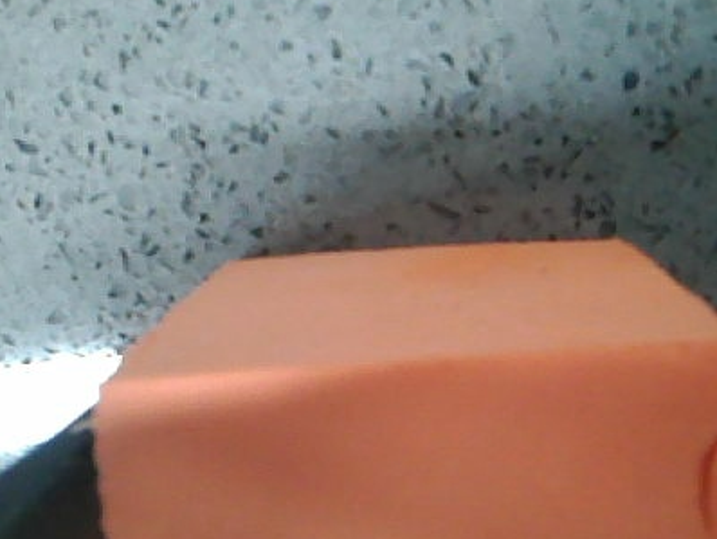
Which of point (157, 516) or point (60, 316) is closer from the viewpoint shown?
point (157, 516)

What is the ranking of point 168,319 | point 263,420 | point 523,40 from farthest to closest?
point 523,40, point 168,319, point 263,420

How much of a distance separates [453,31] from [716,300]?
0.060 metres

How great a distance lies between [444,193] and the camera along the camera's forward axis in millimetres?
138

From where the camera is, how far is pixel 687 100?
13.4 centimetres

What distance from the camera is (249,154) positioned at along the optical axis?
0.139 meters

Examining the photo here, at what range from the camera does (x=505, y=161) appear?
0.137 m

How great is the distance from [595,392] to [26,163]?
9.8cm

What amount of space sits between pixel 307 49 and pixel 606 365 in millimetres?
75

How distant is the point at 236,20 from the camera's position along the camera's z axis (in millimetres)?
135

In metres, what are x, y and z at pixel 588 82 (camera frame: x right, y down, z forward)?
(0.036, -0.029, 0.134)

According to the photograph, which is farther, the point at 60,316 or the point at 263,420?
the point at 60,316

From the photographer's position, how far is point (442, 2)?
13.3 cm

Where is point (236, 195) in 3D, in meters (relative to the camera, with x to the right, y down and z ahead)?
(-0.019, -0.012, 0.140)

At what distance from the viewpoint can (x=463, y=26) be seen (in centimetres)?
13.3

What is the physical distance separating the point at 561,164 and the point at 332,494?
72 millimetres

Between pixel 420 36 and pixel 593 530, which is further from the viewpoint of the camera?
pixel 420 36

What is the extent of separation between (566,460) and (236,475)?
31 millimetres

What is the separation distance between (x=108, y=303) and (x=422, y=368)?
0.249 ft

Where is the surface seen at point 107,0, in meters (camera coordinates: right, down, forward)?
(-0.038, -0.041, 0.136)

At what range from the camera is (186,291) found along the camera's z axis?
0.472 feet

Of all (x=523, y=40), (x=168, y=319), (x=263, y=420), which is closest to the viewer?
(x=263, y=420)

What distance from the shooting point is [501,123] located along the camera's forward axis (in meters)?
0.136
